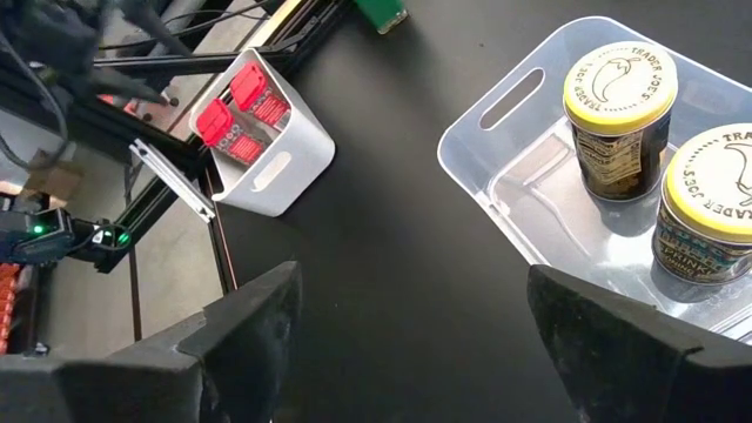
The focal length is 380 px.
(1) Does the jar at (619,82) appear on the right-hand side relative to the gripper? (Y/N)
Solution: Y.
(2) Does the end effector need a leftward or rightward shift to align with the small white plastic bin at (264,187)? Tell me briefly.
Solution: Left!
(3) How much should the hand move up or down, in its own frame, to line up with the jar at (619,82)? Answer in centimetres. Tell me briefly.
Solution: 5.1 centimeters up relative to the gripper axis.
(4) Project the fingertip-to-jar at (619,82) vector onto the approach axis: how long is it? Answer in centimetres. Tell me briefly.
Solution: 10.2 centimeters or so.
(5) What is the depth value of the small white plastic bin at (264,187)? Answer in centimetres. Tell me briefly.
Solution: Somewhere near 40.3 centimeters.
